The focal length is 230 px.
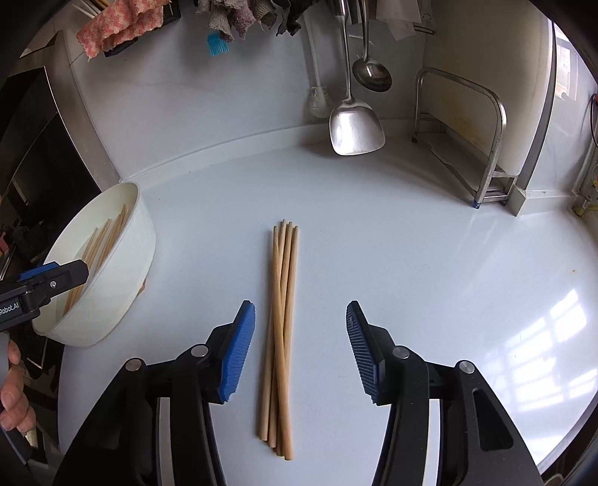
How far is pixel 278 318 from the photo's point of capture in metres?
0.194

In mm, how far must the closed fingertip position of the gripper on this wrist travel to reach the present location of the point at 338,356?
73

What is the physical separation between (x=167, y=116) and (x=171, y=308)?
36.4 centimetres

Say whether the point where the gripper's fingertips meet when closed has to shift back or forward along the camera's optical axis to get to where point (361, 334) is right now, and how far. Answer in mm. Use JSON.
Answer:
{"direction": "back", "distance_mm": 39}

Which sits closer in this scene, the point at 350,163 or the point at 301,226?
the point at 301,226

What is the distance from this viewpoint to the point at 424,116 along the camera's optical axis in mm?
345

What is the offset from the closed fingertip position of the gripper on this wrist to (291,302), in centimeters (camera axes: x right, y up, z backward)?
(-0.9, -0.7, -8.0)

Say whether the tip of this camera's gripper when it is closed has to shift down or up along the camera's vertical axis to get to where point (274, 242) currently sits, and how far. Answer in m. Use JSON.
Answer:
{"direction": "up", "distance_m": 0.050}

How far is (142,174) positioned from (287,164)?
33.7cm

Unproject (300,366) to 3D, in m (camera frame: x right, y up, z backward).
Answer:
(0.000, -0.092, -0.175)

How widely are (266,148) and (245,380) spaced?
39.6 cm

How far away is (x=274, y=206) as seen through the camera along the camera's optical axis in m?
0.305

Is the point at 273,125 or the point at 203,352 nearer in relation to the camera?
the point at 203,352

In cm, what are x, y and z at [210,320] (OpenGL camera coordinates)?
(-8.9, -6.5, -21.1)

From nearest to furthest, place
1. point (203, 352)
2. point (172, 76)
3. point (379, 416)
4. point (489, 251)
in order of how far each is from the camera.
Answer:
point (203, 352), point (379, 416), point (489, 251), point (172, 76)

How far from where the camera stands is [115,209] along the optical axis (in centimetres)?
32.5

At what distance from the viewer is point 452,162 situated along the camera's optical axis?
29.1 centimetres

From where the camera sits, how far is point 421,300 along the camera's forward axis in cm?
19.4

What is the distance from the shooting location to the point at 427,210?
0.264 meters

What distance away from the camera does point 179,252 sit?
0.278 metres

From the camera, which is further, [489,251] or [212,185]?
[212,185]

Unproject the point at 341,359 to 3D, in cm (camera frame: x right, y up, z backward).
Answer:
(3.4, -8.6, -17.4)

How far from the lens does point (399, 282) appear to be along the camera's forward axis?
0.687ft

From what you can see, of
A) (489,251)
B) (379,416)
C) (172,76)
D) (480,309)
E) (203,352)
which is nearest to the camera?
(203,352)

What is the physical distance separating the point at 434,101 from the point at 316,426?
48.7 cm

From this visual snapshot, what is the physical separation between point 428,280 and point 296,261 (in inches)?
5.48

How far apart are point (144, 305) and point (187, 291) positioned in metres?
0.066
